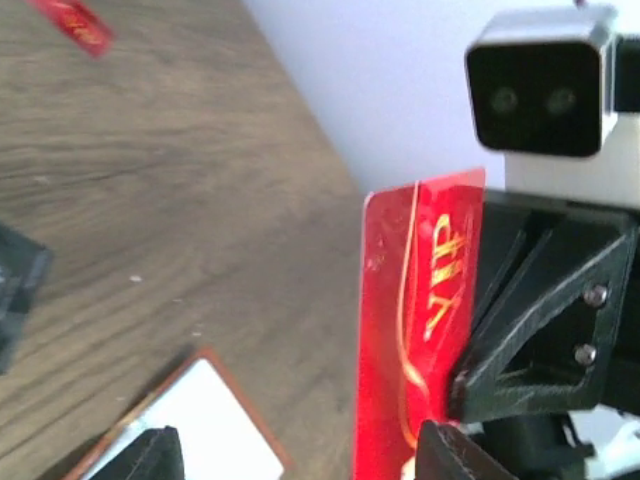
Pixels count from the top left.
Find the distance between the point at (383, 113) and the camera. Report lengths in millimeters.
Seen from the camera, the point at (383, 113) lies at a depth of 771 mm.

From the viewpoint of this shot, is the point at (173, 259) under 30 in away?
yes

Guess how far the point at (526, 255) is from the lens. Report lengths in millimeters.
The point at (526, 255) lies at roughly 179 mm from the camera.

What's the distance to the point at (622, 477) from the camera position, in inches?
The point at (622, 477) is at a depth of 29.2 in.

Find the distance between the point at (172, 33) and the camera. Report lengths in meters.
From where the picture was taken, the point at (172, 33) is about 0.558 m away.

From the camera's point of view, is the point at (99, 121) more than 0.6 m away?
no

